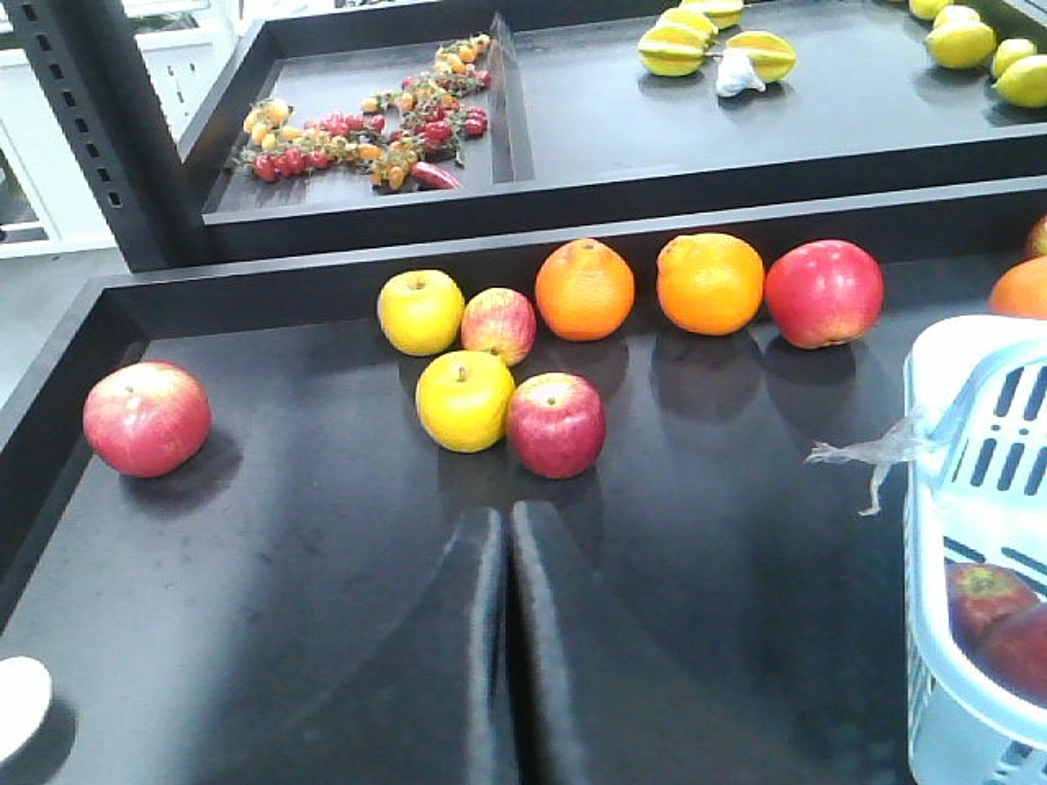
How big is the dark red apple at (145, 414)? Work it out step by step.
True span ≈ 9.0 cm
Edges: (117, 371), (179, 465)
Apparent span = sqrt((179 - 117)^2 + (465 - 371)^2) = 113 px
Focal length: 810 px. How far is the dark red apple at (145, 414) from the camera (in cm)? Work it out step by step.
Depth = focal length * true span / apparent span = 810 * 9.0 / 113 = 64.5 cm
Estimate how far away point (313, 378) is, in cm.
75.4
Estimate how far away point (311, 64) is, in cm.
139.8
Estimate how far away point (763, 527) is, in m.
0.577
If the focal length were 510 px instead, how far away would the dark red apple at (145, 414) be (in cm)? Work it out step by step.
Depth = focal length * true span / apparent span = 510 * 9.0 / 113 = 40.6 cm
